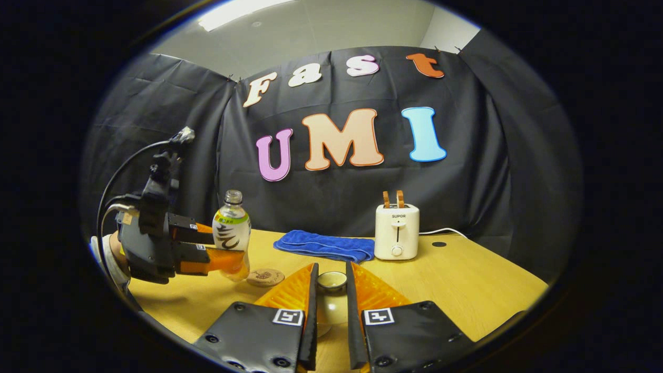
How far off is the surface at (409,217) from whoever took this picture? Answer in a sentence. The picture puts the surface at (409,217) at a depth of 16.5in.
depth from camera for the surface at (376,230)
Answer in a sentence. From where the picture was taken, the surface at (376,230) is about 18.5in away.
the depth at the surface at (390,148)? Answer in a sentence. The camera is separated from the surface at (390,148) by 29.6in.
What is the direct line distance between the surface at (451,212) and the surface at (390,148)? Answer in a sentence. The real-world distance between the surface at (451,212) and the surface at (390,148) is approximately 17.4in.
the depth at the surface at (451,212)? Answer in a sentence. The estimated depth of the surface at (451,212) from the camera is 23.1in.
The surface at (435,170) is how far from the camera? Answer in a sentence. Measured from the camera, the surface at (435,170) is 25.4in away.
What's the depth of the surface at (440,163) in this frame? Answer in a sentence. The surface at (440,163) sits 25.1in from the camera.
